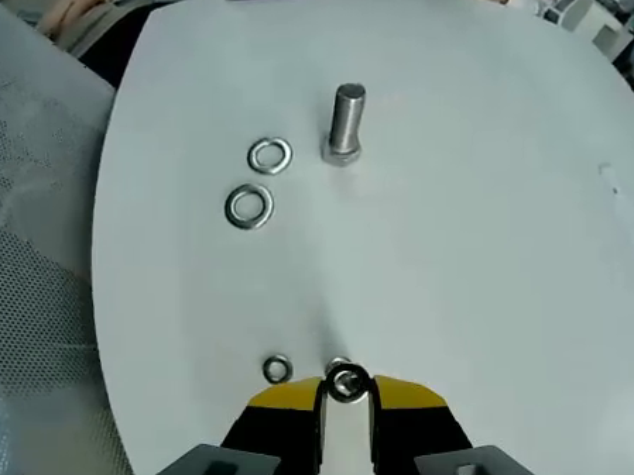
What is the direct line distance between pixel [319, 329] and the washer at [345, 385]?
The actual distance between pixel [319, 329] and the washer at [345, 385] is close to 7.3 centimetres.

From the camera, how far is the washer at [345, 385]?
The distance between the lens and the washer at [345, 385] is 11.7 centimetres.

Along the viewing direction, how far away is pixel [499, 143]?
By my estimate, pixel [499, 143] is 25.4 centimetres from the camera.

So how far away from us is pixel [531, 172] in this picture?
The depth of pixel [531, 172] is 24.4 centimetres.

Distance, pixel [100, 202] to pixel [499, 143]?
Measured in 3D, the distance from pixel [100, 202] to pixel [499, 143] is 38.5 centimetres.

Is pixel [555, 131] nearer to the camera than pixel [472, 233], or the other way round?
Comparing how far pixel [472, 233] and pixel [555, 131] are from the camera, the nearer is pixel [472, 233].

